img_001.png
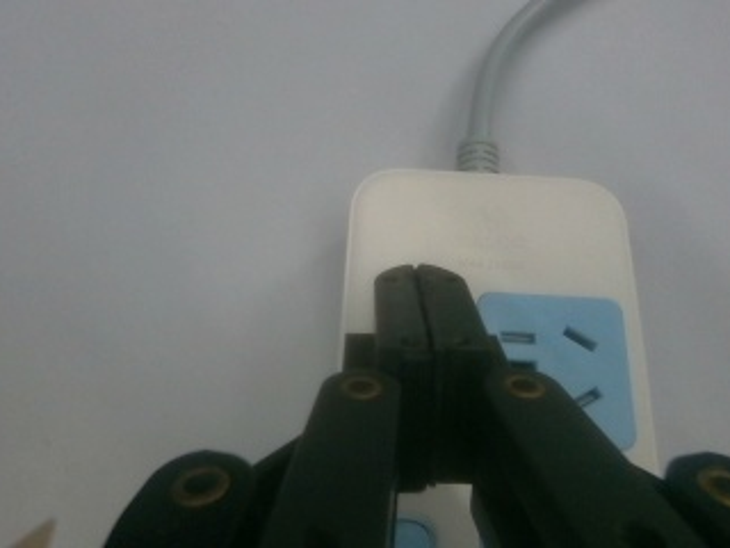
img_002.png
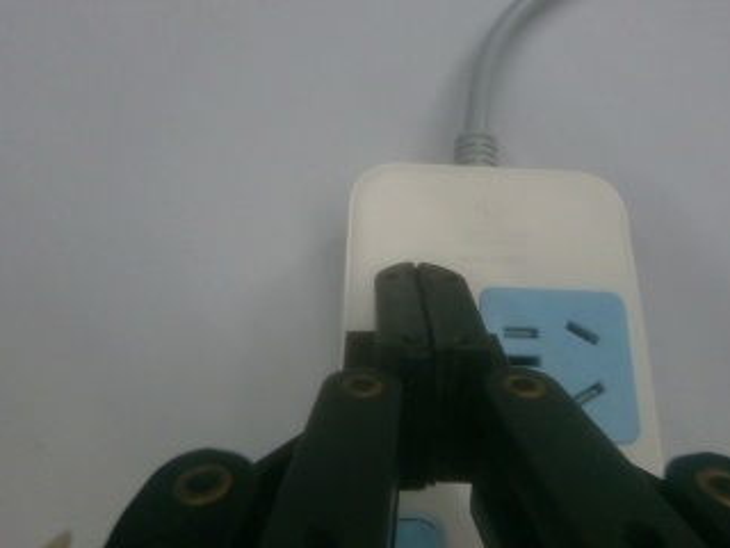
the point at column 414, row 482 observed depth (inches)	3
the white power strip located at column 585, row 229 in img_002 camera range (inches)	5
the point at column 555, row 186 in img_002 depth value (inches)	5
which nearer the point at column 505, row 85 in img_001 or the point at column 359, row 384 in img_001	point at column 359, row 384 in img_001
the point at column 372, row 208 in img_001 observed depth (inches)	5
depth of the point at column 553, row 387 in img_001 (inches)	3
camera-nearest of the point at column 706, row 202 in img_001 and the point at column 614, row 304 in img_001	point at column 614, row 304 in img_001
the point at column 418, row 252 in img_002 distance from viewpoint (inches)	5
